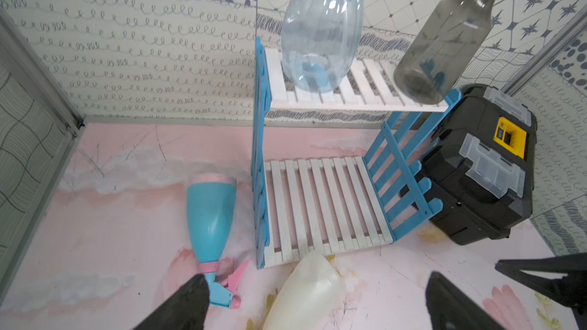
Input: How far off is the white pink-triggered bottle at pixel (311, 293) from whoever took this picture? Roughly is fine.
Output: ~13 inches
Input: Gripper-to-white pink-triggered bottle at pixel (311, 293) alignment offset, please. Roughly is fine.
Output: Left 0 inches, then down 9 inches
